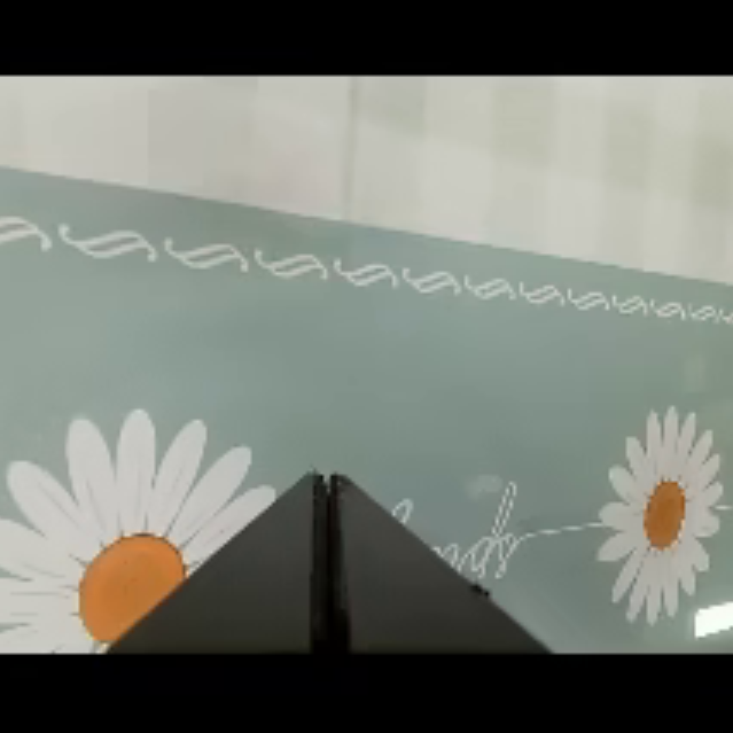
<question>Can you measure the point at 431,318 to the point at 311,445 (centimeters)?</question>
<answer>About 7.7 cm.</answer>
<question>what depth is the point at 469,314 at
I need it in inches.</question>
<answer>About 14.0 in.</answer>
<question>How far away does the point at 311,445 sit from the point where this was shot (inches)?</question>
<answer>About 12.2 in.</answer>
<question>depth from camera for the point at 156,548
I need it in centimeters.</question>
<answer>About 27.2 cm.</answer>
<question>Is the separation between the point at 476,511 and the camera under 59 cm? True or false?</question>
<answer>True.</answer>
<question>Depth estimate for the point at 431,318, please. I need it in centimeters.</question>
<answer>About 34.3 cm.</answer>
